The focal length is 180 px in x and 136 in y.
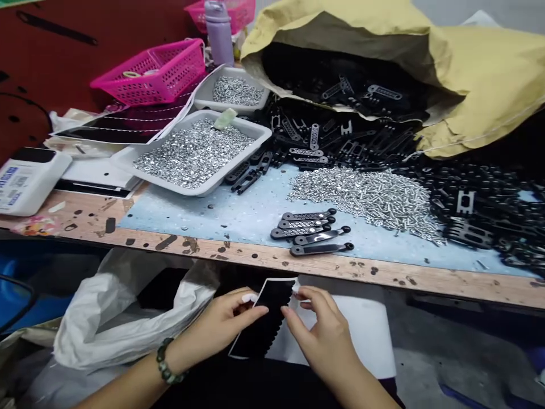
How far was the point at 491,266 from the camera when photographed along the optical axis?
28.8 cm

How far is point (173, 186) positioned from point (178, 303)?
308 millimetres

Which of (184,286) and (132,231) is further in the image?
(184,286)

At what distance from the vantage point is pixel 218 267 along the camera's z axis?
0.430 m

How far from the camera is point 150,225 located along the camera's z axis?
0.971 ft

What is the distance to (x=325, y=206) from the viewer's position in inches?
13.34

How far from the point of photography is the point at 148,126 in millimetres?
453

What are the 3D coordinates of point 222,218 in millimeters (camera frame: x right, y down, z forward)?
(-86, 32, 312)

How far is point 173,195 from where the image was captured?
1.099 feet

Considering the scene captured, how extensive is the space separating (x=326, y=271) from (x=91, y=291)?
0.453m

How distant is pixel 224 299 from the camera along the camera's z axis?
0.812ft

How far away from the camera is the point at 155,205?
0.320m

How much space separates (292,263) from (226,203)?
0.178m

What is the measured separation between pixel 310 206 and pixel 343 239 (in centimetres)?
9.7

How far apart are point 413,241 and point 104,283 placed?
62.0 cm

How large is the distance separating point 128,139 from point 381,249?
64.1 cm

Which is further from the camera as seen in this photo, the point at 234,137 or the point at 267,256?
the point at 234,137

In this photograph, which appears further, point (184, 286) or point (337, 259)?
point (184, 286)

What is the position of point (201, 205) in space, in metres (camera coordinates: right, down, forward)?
(-0.127, 0.003, 0.325)

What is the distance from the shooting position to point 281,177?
1.233ft

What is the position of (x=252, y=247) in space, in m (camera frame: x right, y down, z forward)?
(-0.031, 0.092, 0.287)
